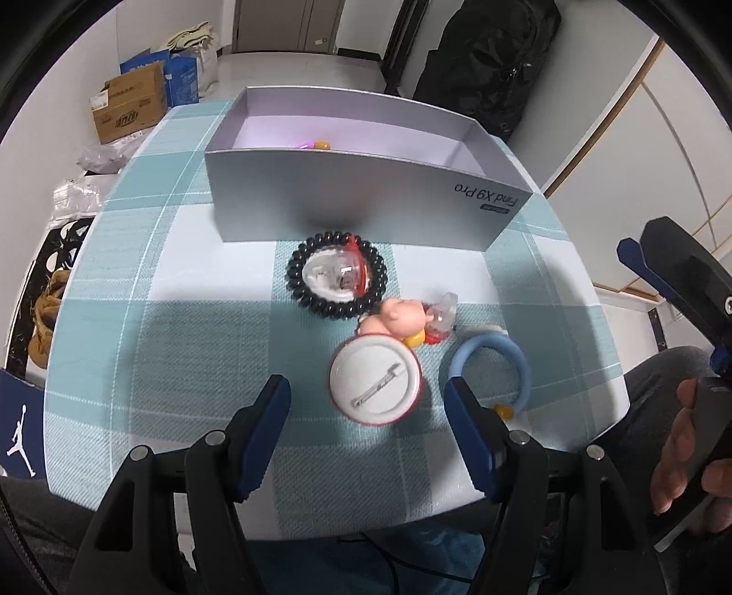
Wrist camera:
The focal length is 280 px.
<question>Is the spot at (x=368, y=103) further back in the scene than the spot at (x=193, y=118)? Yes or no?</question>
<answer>no</answer>
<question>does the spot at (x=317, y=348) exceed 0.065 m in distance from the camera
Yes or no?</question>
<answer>yes</answer>
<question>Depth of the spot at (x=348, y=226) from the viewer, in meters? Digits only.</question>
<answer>0.15</answer>
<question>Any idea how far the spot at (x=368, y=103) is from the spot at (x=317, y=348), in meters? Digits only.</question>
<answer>0.17</answer>
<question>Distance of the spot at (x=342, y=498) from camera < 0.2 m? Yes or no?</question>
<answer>yes</answer>
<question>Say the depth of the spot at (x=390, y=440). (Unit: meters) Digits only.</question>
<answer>0.12</answer>
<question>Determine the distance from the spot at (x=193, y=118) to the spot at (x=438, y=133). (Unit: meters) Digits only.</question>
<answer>0.24</answer>
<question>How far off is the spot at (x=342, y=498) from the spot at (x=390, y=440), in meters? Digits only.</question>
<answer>0.03</answer>
